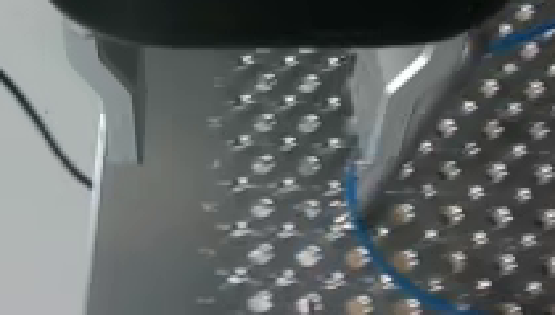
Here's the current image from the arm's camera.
sensor-to-pixel (437, 258) distance:
349 mm.
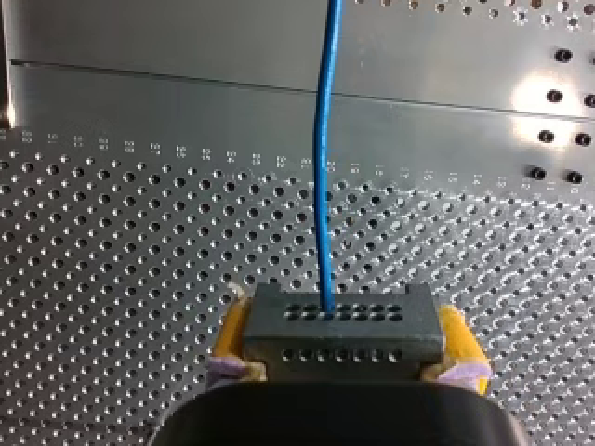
sensor-to-pixel (296, 23) distance:
421 mm.
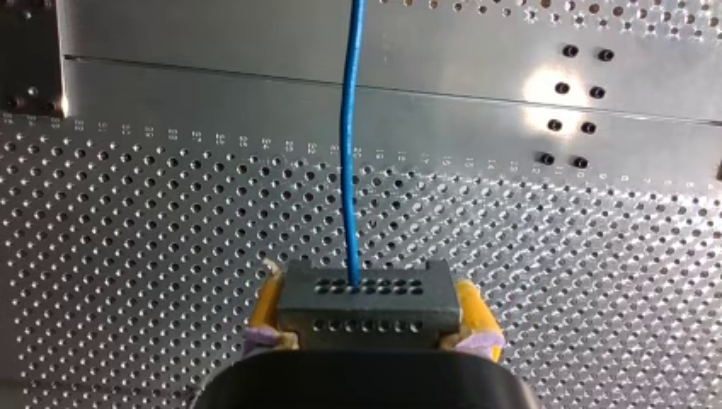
sensor-to-pixel (232, 130) distance:
442 mm.
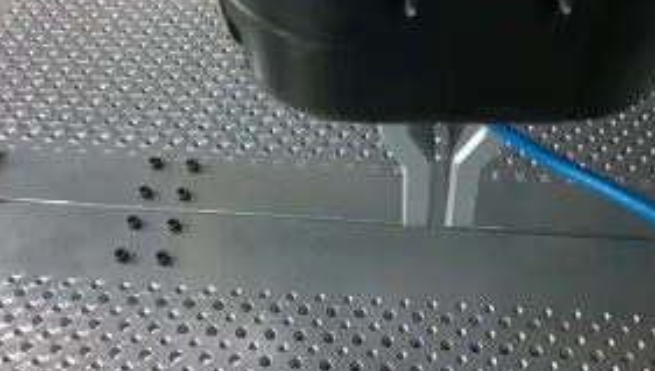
sensor-to-pixel (357, 166) distance:
579 mm.
